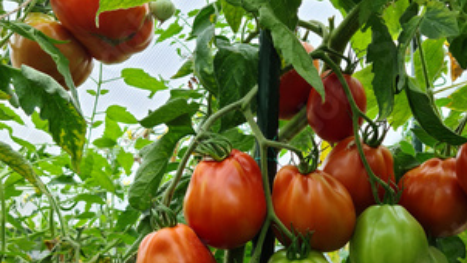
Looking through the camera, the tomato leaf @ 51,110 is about eighty-seven centimetres away.
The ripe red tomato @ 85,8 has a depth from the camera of ninety-one centimetres.
